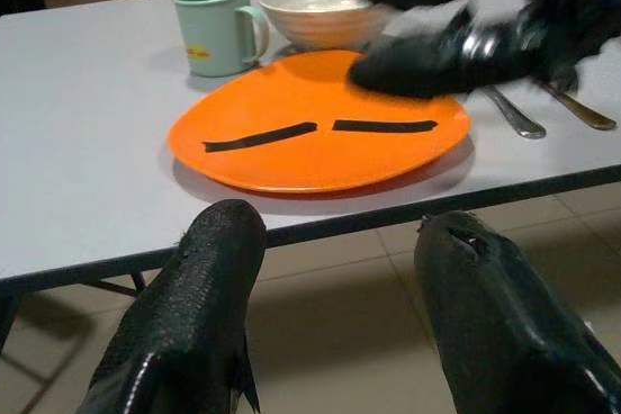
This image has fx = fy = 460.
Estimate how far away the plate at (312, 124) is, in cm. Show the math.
True span ≈ 23.2 cm
Endpoints: (167, 138), (464, 111)
Apparent span = √((464 − 167)² + (138 − 111)²) = 298 px
Depth = focal length × true span ÷ apparent span = 460 × 23.2 ÷ 298 = 35.8 cm
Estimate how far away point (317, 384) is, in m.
0.910
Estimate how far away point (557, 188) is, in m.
0.320
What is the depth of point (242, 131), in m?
0.382
